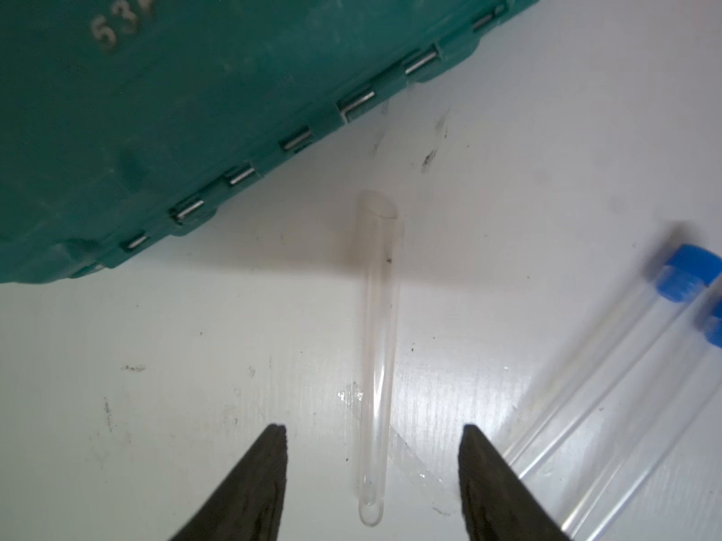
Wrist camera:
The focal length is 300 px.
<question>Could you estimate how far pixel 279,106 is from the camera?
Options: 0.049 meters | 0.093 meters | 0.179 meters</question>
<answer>0.093 meters</answer>
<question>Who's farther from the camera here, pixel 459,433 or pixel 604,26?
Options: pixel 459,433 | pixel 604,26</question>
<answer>pixel 459,433</answer>
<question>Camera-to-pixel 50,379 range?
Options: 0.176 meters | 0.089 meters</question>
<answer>0.176 meters</answer>
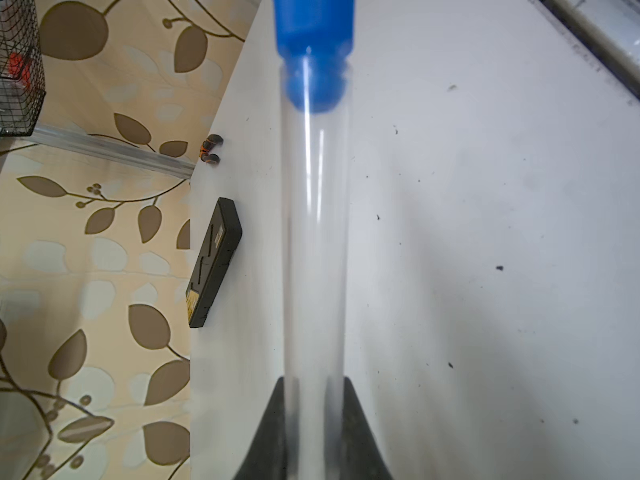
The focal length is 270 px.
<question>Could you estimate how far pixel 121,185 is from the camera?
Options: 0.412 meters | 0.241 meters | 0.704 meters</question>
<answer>0.704 meters</answer>
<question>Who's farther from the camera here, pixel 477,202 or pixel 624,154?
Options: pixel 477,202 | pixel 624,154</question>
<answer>pixel 477,202</answer>
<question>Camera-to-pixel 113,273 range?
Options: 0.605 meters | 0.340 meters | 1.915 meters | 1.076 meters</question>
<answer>0.605 meters</answer>
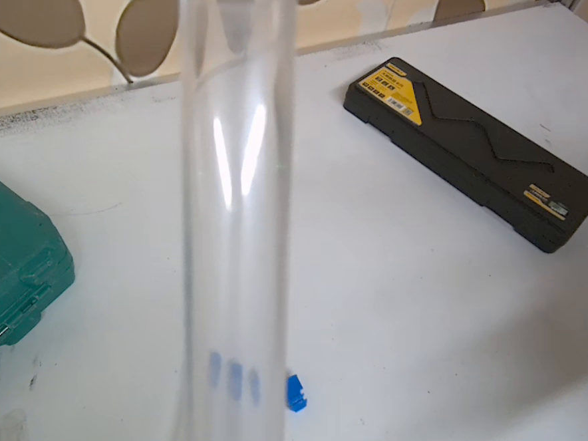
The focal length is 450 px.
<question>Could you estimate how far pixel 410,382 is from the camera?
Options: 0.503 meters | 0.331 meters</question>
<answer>0.331 meters</answer>
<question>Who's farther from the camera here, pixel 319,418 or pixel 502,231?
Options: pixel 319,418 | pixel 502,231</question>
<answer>pixel 502,231</answer>
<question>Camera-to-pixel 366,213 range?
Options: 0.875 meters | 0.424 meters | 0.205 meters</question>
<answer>0.424 meters</answer>
